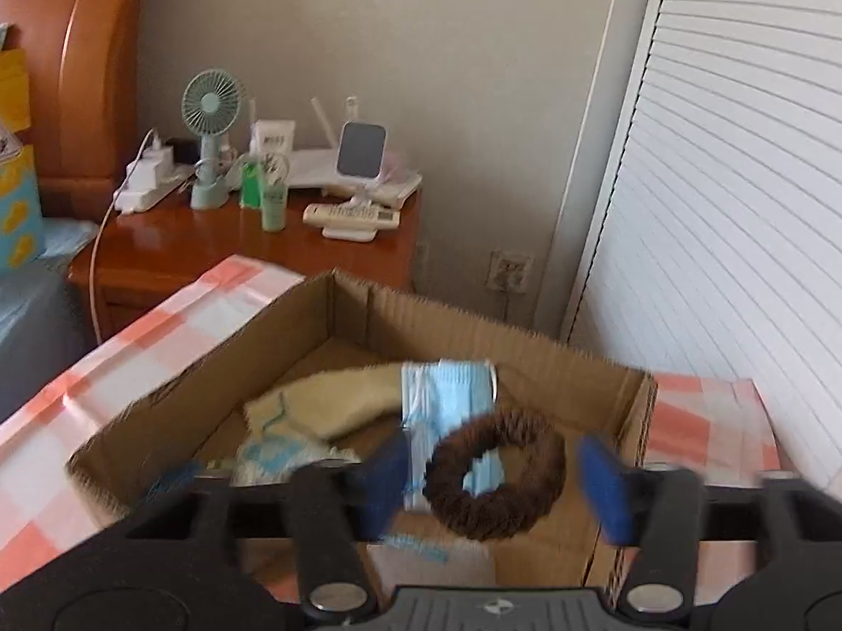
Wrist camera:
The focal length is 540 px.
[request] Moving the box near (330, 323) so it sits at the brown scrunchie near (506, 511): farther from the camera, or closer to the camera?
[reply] closer
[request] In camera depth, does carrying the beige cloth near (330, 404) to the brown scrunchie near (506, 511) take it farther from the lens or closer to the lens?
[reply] closer
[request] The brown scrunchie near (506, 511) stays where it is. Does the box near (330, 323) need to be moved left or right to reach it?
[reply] right
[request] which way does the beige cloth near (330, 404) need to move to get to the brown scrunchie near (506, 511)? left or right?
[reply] right
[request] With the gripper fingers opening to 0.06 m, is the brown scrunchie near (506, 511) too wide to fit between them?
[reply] No
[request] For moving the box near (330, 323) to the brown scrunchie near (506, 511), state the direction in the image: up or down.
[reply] down
